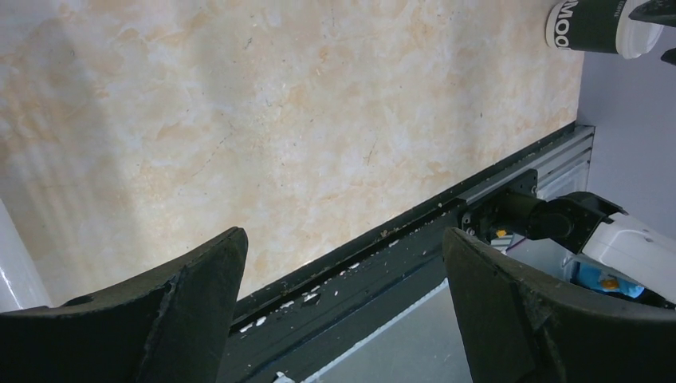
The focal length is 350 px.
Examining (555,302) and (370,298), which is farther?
(370,298)

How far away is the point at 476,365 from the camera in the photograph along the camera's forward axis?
11.2cm

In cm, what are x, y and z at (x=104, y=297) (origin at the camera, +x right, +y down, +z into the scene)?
(-5.3, 2.3, 7.6)

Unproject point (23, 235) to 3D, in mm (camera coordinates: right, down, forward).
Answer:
(-224, 31, 238)

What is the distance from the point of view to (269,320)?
0.374 m

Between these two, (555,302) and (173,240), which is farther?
(173,240)

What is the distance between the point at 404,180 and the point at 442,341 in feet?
1.036

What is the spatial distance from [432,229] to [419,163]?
0.343ft

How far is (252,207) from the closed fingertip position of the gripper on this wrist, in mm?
200

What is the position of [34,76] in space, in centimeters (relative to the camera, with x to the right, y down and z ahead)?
(-19.9, -7.4, 21.9)

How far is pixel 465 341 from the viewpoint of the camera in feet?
0.397

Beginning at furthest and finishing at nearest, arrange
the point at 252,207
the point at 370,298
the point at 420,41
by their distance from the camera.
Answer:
1. the point at 370,298
2. the point at 420,41
3. the point at 252,207

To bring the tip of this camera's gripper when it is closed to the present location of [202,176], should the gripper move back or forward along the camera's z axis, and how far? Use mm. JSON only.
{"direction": "forward", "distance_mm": 146}

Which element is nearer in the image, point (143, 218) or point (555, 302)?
point (555, 302)

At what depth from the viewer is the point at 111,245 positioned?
27.0cm

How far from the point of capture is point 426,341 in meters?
0.552

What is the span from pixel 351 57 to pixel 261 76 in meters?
0.098

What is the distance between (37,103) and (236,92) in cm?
13.2

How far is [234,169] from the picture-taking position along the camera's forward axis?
0.310 metres

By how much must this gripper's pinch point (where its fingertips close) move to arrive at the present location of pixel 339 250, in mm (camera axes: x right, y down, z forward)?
(-4, 51, 258)

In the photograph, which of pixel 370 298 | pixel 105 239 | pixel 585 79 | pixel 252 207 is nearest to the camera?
pixel 105 239

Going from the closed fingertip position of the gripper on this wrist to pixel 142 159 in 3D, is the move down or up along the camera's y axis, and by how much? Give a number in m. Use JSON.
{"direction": "up", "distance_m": 0.045}

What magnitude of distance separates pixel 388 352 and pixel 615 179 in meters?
0.589

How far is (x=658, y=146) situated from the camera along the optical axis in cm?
62.0

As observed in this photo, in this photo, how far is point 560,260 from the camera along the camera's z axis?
30.11 inches

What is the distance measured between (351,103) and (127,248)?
243 mm

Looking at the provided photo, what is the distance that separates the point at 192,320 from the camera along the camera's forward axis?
0.318 ft
